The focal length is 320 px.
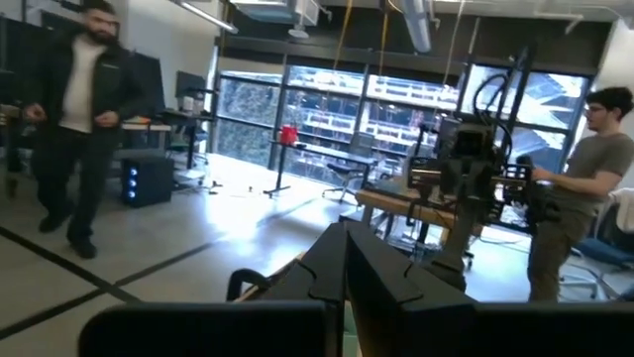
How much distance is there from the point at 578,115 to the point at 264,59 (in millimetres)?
4584

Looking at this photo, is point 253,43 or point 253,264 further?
point 253,43

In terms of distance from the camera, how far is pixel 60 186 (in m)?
2.451

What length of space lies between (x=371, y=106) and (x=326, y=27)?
1.464m

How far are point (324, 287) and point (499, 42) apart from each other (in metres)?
5.116

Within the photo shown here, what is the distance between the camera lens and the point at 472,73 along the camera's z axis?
4333mm

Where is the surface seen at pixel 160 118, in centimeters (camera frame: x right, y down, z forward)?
(-193.9, -77.6, 391.7)

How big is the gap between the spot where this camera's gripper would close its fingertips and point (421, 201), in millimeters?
1960

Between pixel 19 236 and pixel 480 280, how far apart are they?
12.952ft

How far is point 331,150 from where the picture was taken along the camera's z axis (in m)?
4.986

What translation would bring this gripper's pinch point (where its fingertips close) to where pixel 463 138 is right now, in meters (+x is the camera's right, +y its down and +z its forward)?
(0.227, -0.090, 0.416)

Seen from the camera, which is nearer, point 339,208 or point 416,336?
point 416,336

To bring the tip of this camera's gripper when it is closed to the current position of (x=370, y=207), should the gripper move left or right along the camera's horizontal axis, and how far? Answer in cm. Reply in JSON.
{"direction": "right", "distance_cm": 32.5}

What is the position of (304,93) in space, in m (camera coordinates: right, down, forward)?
(-0.233, -1.428, 5.211)

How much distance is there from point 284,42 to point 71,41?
3.585 metres

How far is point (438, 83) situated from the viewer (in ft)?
14.805

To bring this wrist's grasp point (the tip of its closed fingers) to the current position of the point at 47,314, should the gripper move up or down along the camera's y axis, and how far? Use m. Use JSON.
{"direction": "down", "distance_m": 0.717}

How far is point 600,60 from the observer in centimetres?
374.8

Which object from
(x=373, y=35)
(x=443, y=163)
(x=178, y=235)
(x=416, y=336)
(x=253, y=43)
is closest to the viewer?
(x=416, y=336)

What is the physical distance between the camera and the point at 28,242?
2.423 metres

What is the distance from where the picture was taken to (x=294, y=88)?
5.264 m

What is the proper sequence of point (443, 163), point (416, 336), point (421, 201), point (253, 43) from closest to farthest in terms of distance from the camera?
point (416, 336), point (443, 163), point (421, 201), point (253, 43)

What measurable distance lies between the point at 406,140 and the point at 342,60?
5.218 feet

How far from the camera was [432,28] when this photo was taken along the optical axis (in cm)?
446.5

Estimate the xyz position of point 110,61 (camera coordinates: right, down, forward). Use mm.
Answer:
(-1456, -836, 2217)

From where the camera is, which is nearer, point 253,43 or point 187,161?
point 187,161

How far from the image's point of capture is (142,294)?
2.075 meters
